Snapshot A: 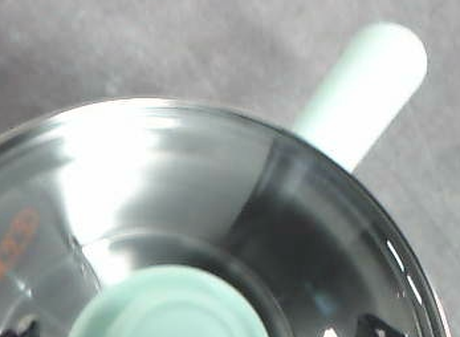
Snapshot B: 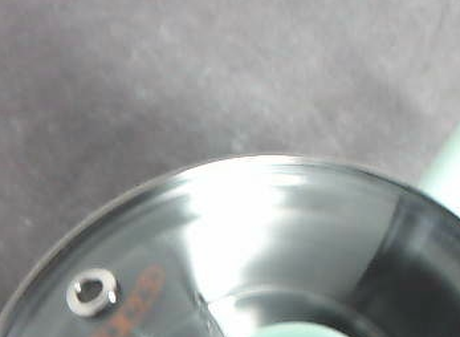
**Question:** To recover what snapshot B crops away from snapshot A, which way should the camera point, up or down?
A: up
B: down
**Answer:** B

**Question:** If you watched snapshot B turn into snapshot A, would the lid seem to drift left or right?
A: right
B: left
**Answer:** B

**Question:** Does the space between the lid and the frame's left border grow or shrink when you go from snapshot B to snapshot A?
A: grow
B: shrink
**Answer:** B

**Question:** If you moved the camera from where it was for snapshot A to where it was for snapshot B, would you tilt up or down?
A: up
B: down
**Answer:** A

